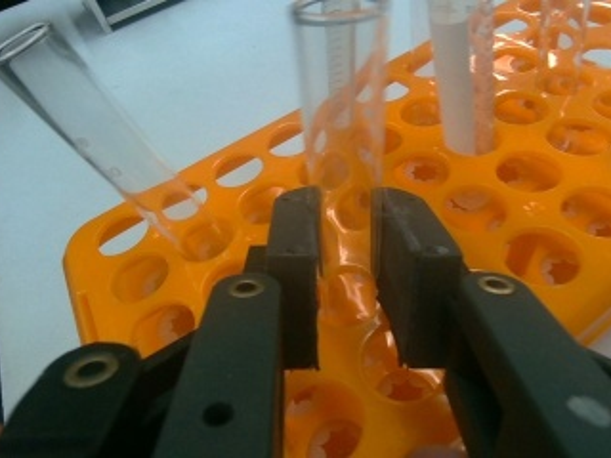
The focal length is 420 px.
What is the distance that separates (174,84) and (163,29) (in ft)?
0.360

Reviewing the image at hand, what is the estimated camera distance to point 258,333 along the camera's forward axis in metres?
0.062

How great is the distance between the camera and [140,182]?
0.115 metres

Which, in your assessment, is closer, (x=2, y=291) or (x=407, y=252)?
(x=407, y=252)

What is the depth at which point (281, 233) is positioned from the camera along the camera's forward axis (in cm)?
8.4

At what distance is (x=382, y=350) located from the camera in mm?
92

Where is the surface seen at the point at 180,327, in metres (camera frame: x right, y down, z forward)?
(-0.036, 0.029, 0.122)

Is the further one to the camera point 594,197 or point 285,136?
point 285,136

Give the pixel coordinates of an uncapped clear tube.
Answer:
[340,115]

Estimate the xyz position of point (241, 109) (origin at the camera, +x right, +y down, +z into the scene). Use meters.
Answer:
(-0.041, -0.077, 0.268)

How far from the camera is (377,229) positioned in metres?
0.090

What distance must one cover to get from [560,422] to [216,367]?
1.66 inches

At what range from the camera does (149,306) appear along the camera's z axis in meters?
0.119

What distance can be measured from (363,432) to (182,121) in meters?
0.241

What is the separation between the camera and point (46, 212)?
23.8cm

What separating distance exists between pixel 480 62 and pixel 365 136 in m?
0.055

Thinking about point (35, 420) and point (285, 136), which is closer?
point (35, 420)

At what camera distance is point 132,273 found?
0.434 ft
